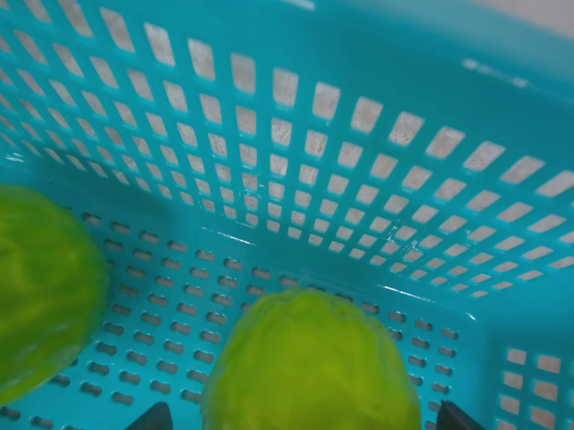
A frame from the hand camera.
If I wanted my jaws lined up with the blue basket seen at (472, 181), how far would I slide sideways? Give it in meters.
right 0.048 m
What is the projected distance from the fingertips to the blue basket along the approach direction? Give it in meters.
0.017 m
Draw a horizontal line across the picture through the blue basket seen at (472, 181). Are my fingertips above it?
no
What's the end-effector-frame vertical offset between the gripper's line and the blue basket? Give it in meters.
up 0.070 m
